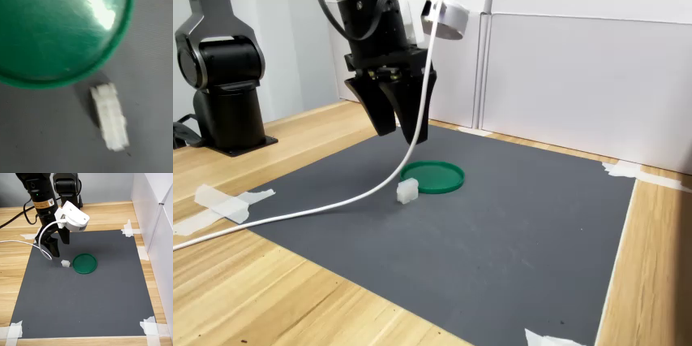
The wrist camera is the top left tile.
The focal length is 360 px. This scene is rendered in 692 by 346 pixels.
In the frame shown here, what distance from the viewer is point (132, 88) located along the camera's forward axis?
0.19 meters

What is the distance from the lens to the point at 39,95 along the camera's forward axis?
0.602 feet

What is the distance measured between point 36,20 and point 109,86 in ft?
0.15

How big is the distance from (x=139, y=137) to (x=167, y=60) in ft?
0.14

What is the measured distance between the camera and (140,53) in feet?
0.59

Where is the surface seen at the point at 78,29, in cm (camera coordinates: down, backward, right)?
(-2.7, -17.3, -0.4)

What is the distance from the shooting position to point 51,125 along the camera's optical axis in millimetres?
188

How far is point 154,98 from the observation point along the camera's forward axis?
0.19 meters

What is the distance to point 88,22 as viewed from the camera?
6.80 inches

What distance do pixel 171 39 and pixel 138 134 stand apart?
2.07 inches

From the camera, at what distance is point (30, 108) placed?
0.18 m

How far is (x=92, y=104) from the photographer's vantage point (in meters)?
0.19

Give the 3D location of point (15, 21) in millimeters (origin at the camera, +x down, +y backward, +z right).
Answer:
(-30, -170, -32)

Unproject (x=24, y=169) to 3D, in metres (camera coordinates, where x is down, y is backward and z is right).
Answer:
(0.044, -0.194, -0.033)

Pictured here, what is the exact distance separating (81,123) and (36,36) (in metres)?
0.05

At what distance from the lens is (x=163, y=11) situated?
17.7 centimetres

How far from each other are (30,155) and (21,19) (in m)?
0.07

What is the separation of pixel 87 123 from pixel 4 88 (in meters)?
0.04
